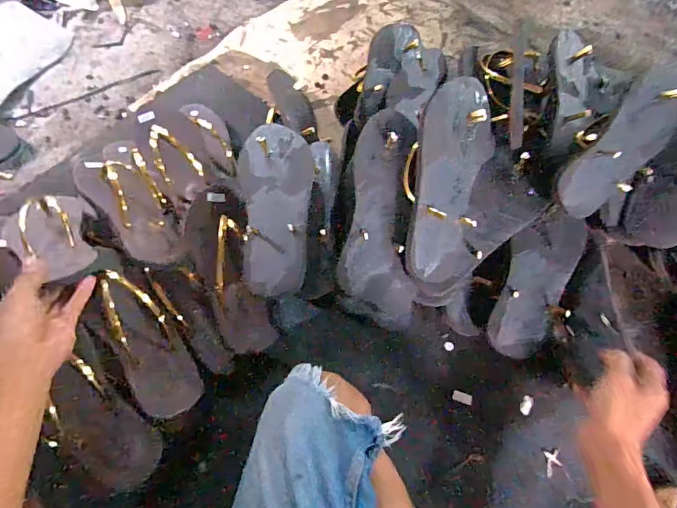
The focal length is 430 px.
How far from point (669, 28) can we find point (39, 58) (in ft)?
4.84

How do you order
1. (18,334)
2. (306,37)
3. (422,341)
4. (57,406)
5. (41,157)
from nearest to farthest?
(18,334) < (57,406) < (422,341) < (41,157) < (306,37)

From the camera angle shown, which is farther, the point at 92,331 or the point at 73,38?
the point at 73,38

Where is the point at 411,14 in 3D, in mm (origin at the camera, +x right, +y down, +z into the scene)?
(160, -519, 913)

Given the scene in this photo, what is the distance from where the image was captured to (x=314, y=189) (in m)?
0.58

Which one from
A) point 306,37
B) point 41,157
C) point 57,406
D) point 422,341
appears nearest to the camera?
point 57,406

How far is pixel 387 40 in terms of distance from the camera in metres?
0.72

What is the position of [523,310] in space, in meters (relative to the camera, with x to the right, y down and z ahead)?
(0.245, 0.075, 0.558)

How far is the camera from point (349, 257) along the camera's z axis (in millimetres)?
594

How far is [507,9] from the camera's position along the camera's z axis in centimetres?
97.9

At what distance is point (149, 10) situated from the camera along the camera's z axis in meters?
0.95

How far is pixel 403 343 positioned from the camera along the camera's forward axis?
1.973ft

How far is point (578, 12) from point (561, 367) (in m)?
0.79

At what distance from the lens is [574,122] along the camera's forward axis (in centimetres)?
55.4

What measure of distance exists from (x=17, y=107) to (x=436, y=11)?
87.3 centimetres

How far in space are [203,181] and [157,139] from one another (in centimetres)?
8.7

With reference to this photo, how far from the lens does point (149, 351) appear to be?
0.56 m

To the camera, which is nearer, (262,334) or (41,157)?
(262,334)

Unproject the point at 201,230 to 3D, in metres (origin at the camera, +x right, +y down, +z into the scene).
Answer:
(-0.195, -0.034, 0.630)

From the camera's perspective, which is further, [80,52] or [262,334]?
[80,52]

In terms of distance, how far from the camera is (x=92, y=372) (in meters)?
0.52

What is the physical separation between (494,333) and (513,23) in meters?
0.72

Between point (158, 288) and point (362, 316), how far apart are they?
27.3 cm
